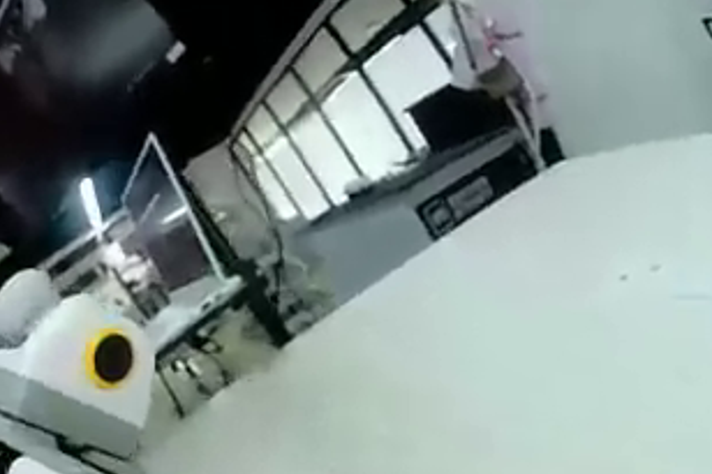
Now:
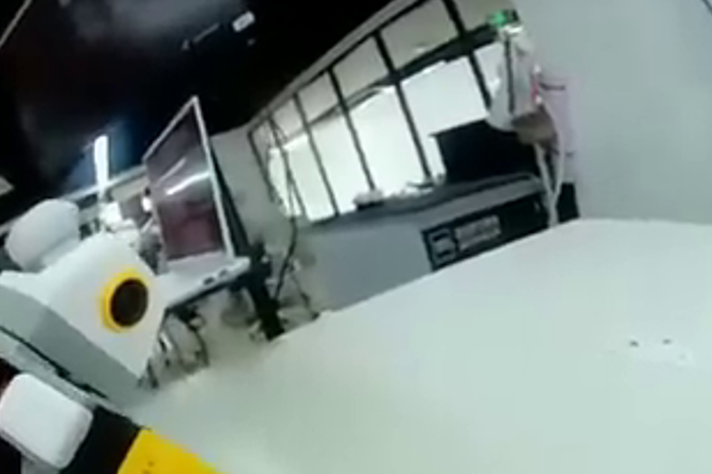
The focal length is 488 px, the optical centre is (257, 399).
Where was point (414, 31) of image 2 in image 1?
[362, 12]
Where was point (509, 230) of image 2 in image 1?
[498, 187]
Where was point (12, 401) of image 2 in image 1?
moved
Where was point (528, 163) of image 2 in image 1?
[503, 116]
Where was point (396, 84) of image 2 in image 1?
[359, 68]
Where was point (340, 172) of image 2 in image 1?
[327, 166]
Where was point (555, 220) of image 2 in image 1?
[543, 167]
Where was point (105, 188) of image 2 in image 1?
[101, 231]
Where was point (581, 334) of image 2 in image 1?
[523, 277]
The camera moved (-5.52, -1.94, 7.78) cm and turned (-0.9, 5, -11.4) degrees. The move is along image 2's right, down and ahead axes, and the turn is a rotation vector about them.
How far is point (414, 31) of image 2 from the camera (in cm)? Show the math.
Same point in image 1: (362, 12)
Lens distortion: too large to triangulate
Depth by eye ~ 293.6 cm
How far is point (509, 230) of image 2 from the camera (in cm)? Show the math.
Same point in image 1: (498, 187)
Lens distortion: too large to triangulate
Depth by eye ~ 225.8 cm
